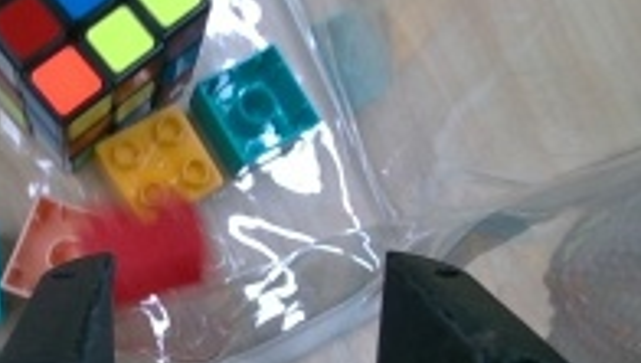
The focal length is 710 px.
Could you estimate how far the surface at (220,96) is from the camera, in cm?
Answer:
23.9 cm
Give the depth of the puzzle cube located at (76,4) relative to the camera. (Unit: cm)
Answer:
18.9 cm
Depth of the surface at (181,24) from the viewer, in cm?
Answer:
19.8 cm
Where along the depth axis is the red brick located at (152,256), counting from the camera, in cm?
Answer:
21.9 cm
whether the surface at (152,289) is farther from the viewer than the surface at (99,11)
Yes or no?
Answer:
Yes
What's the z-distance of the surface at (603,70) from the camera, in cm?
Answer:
32.4 cm
